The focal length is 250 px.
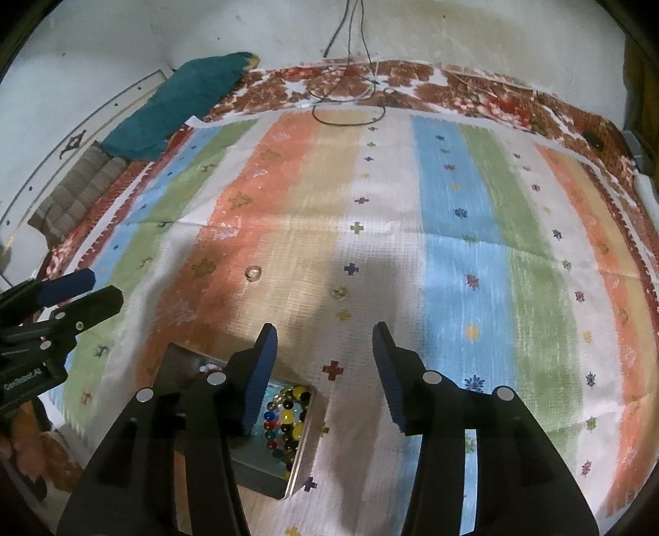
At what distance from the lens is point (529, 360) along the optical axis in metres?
0.19

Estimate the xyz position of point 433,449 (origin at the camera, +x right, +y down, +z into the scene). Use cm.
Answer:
(2.7, 4.6, 4.9)

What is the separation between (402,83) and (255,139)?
477 mm

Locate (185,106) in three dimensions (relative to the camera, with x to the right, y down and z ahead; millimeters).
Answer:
(-463, -524, 594)

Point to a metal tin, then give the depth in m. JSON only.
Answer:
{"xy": [303, 462], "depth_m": 0.137}

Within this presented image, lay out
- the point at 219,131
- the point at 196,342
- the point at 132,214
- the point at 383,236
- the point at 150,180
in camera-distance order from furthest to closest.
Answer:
the point at 219,131
the point at 150,180
the point at 132,214
the point at 383,236
the point at 196,342

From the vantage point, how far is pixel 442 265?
268mm

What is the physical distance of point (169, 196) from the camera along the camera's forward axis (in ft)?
1.39

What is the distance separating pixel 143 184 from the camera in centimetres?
48.0

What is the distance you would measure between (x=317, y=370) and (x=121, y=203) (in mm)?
620

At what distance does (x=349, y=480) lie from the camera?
160 mm

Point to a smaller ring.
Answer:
(339, 293)

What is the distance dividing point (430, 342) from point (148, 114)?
37.60 inches

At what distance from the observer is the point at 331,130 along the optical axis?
1.539 ft

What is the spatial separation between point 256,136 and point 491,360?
589 millimetres

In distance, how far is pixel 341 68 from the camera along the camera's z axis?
0.67 metres

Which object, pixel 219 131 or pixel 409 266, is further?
pixel 219 131

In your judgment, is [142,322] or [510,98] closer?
[142,322]

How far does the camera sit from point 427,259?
0.27 metres
